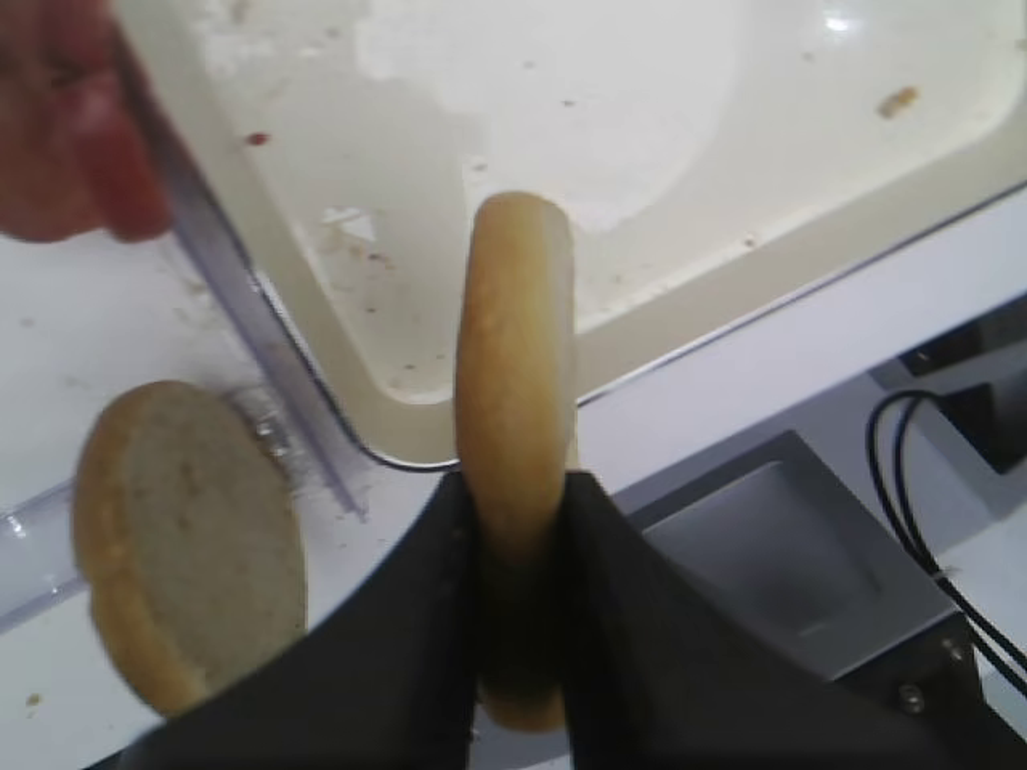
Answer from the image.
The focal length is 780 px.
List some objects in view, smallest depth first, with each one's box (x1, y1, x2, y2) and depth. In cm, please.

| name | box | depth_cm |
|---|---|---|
| red tomato slice | [35, 0, 114, 74] | 14.8 |
| red tomato slice | [55, 71, 170, 241] | 15.7 |
| red tomato slice | [0, 0, 99, 242] | 17.6 |
| white tray | [0, 234, 422, 635] | 22.0 |
| white tray | [119, 0, 1027, 465] | 24.5 |

